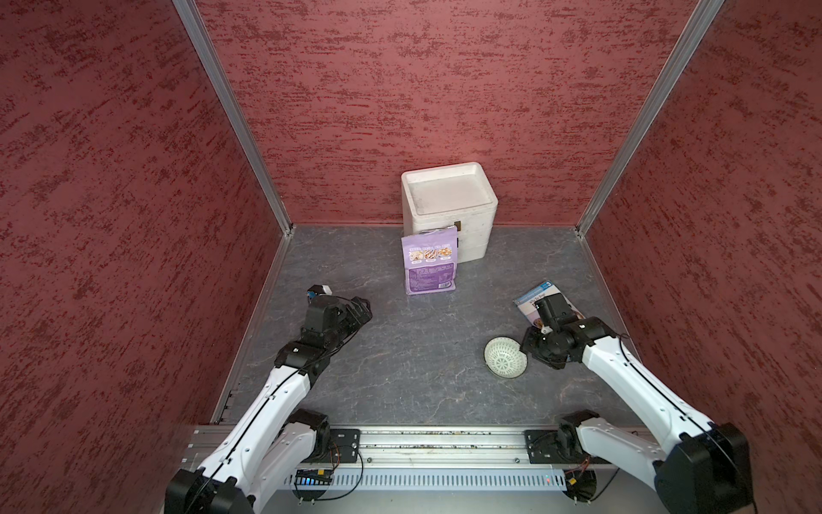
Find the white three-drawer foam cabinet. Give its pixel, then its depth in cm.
(465, 197), 98.9 cm
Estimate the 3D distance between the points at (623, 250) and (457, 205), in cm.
58.1
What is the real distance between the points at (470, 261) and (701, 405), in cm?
70.7
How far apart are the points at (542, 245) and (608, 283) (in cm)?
26.3
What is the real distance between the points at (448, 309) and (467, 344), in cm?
12.8
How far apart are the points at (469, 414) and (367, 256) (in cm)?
61.6
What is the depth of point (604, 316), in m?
1.00
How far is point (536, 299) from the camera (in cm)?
101.0
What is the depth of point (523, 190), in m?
1.14
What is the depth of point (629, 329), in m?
1.00
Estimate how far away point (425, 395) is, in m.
0.83
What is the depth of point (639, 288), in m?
0.96
